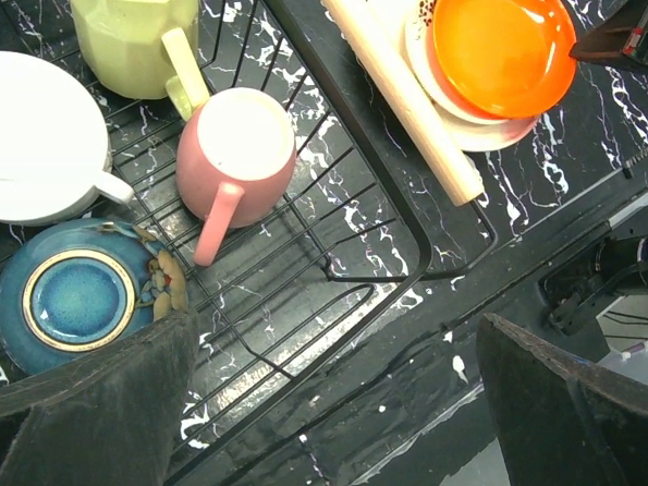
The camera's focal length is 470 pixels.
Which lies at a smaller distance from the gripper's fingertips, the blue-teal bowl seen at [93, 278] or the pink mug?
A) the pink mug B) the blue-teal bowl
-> A)
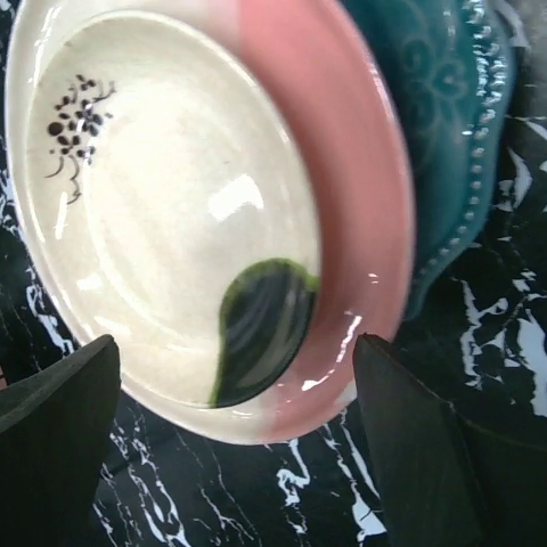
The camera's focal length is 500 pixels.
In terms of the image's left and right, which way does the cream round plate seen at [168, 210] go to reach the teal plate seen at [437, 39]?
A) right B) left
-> A)
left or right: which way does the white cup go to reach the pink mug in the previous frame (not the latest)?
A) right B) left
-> A)
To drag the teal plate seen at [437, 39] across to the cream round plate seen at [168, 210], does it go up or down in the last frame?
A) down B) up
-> A)
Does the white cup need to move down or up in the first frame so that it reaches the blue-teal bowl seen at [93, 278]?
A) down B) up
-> A)
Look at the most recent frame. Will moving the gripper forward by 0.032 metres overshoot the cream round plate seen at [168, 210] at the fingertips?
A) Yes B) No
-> B)
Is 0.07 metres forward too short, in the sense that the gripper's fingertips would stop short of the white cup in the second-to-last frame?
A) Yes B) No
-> A)
